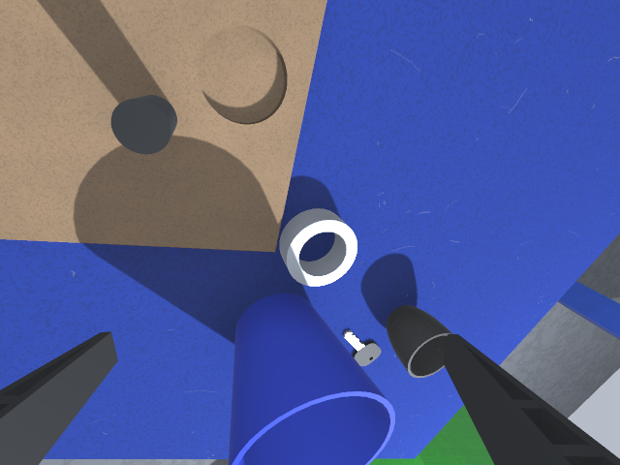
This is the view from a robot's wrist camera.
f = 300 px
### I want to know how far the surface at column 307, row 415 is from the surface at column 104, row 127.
around 8.0 in

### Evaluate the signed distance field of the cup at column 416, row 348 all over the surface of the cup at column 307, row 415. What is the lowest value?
around 2.2 in

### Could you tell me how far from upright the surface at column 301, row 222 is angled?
around 0 degrees

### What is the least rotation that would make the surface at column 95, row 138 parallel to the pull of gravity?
around 90 degrees

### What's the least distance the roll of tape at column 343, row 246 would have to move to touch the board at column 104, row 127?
around 0.2 in

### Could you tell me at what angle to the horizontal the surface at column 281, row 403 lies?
around 82 degrees

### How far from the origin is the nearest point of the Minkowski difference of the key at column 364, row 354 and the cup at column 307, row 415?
around 1.2 in

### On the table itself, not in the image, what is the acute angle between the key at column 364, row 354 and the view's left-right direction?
around 56 degrees

